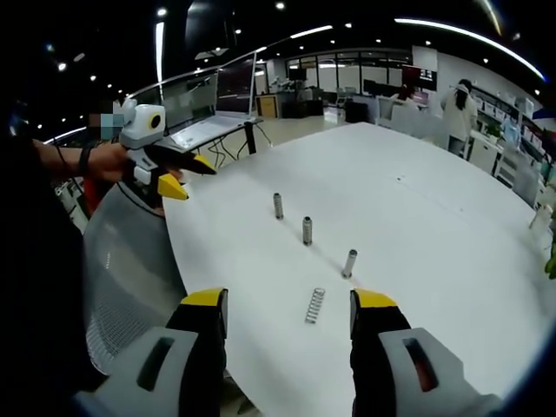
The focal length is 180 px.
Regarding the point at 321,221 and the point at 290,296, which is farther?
the point at 321,221

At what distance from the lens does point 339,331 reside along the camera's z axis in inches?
7.81

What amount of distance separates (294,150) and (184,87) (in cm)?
589.9

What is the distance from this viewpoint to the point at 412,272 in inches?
9.64

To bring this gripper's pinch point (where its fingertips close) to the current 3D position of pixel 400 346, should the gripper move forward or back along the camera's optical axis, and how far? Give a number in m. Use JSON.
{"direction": "back", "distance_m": 0.083}

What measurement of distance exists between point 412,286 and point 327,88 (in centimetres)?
604.9

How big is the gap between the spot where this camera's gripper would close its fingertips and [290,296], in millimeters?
138

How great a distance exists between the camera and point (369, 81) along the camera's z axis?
379.7 centimetres

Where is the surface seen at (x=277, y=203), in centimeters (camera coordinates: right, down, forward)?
(-1.5, -1.6, 35.6)

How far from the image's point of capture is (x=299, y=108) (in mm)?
4420

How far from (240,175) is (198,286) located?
38.0 cm

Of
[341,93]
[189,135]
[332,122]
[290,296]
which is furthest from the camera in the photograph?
[341,93]

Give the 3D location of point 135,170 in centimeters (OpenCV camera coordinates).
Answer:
(-21.4, -5.9, 19.4)

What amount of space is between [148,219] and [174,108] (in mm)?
5868

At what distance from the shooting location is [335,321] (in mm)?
210

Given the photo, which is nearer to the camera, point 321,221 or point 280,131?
point 321,221

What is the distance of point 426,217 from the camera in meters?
0.336

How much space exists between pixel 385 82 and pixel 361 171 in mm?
5624

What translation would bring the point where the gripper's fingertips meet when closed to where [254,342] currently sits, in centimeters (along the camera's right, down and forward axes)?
(-4.4, 11.2, 7.1)

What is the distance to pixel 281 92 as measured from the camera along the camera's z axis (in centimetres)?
424.8

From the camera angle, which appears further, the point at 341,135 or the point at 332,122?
the point at 332,122

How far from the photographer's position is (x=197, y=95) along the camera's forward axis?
4.412m

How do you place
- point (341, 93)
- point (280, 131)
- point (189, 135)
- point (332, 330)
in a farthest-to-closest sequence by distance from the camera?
point (341, 93), point (280, 131), point (189, 135), point (332, 330)

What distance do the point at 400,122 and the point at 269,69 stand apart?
540.0 cm

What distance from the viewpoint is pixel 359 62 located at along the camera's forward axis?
3.803m

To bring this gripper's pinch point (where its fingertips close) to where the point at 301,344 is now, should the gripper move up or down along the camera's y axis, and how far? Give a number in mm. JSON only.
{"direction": "down", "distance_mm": 109}

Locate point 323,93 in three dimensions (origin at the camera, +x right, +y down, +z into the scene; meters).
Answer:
(1.150, -3.573, 4.640)
